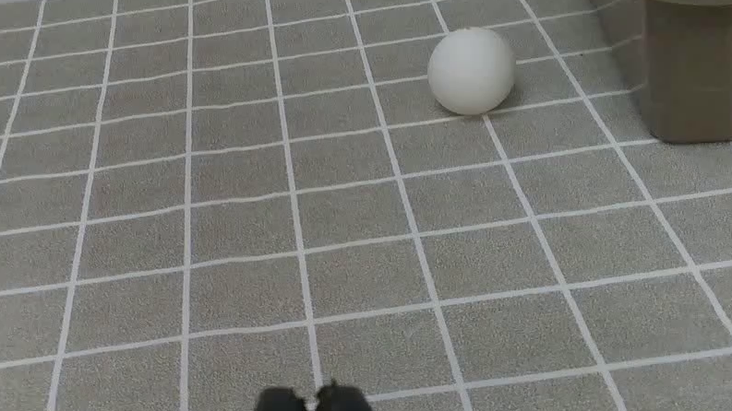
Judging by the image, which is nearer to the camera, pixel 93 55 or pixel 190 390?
pixel 190 390

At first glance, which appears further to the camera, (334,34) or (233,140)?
(334,34)

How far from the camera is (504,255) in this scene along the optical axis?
337mm

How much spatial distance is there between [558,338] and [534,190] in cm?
8.3

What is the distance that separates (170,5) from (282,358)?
11.72 inches

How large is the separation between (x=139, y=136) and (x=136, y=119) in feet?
0.053

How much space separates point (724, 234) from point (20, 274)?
28.5 cm

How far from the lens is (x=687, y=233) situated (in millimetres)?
340

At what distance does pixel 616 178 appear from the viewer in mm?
368

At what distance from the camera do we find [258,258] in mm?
342

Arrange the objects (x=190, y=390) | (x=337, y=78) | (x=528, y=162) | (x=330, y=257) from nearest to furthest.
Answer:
(x=190, y=390)
(x=330, y=257)
(x=528, y=162)
(x=337, y=78)

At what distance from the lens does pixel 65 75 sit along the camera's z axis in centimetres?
46.3

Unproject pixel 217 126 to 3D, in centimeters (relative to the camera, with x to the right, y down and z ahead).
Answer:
(-7.5, -4.0, 41.6)

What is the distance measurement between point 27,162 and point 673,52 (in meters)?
0.294

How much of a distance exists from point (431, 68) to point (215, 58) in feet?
0.426

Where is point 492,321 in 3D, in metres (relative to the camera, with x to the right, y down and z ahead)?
(0.046, 0.043, 0.311)

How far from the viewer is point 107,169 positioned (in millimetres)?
394

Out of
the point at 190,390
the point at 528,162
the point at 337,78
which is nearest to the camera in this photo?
the point at 190,390

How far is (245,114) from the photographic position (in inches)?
16.65

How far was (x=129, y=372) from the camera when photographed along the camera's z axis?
298mm

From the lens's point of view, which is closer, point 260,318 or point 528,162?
point 260,318

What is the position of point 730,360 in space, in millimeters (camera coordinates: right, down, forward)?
(122, 53, 293)

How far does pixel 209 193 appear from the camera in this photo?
0.377m
